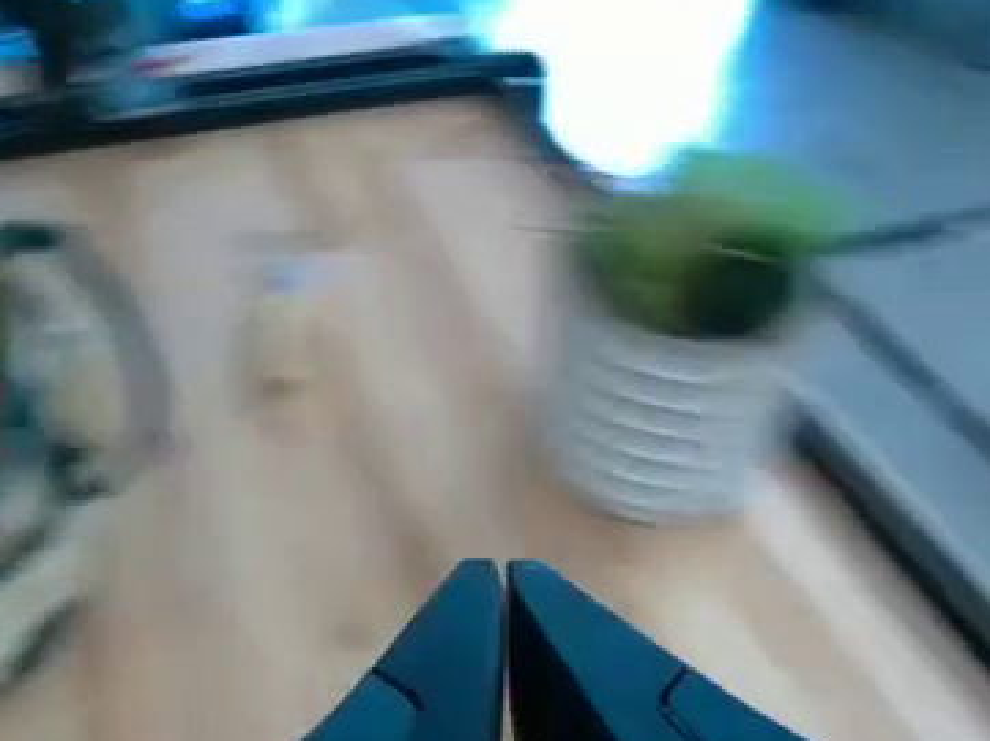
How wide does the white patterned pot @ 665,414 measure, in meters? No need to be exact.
About 0.12 meters
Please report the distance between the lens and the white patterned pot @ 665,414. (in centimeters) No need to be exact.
About 41 centimeters
